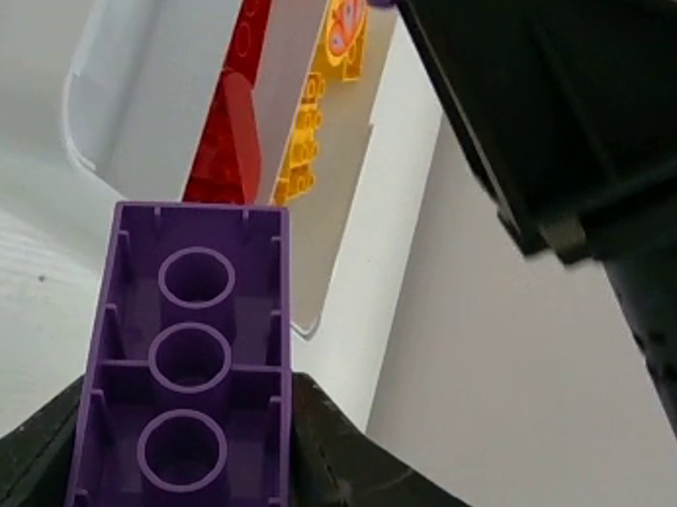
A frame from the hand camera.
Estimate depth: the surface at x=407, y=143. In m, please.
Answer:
Around 0.746 m.
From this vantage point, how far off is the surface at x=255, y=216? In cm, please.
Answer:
Around 14.3 cm.
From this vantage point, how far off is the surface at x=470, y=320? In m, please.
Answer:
Around 0.886 m.
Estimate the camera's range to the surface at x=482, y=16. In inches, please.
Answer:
Around 7.8 in.
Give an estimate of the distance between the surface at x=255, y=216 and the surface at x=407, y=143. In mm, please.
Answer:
Around 616 mm.
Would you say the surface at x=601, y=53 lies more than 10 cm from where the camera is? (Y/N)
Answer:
Y.
